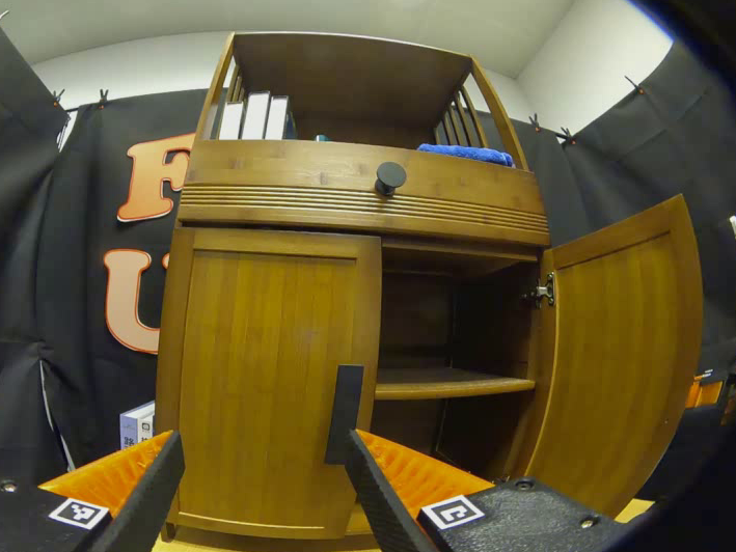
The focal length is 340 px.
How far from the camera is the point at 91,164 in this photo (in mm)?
746

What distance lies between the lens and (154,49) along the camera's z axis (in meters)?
1.19

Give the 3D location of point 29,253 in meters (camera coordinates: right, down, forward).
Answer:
(-0.966, -0.080, 0.590)

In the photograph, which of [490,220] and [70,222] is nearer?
[490,220]

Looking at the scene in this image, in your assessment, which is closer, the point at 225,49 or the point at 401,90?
the point at 225,49

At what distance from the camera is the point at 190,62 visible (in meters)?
1.21

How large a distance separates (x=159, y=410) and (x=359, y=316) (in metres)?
0.29

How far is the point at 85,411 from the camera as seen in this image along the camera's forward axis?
2.190ft

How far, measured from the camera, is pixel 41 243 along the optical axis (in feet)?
2.08

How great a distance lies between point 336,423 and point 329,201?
1.038 ft

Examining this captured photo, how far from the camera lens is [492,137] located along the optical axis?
96.7 cm

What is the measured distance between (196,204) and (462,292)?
59.9 centimetres

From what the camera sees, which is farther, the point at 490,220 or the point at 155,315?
the point at 155,315

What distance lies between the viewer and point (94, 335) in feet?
2.30

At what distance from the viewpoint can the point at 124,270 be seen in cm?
72.1

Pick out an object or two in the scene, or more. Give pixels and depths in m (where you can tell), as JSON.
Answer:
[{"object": "wooden shoe cabinet", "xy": [358, 196], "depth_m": 0.435}, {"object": "dark vertical handle", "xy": [345, 412], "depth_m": 0.364}, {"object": "white box", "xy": [133, 424], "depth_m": 0.409}, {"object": "blue cloth", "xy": [465, 152], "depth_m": 0.523}, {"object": "inner shelf", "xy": [452, 383]}]

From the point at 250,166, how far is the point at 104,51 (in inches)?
83.26

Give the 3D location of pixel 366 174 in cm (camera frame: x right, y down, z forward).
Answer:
(0.5, -15.8, 44.6)
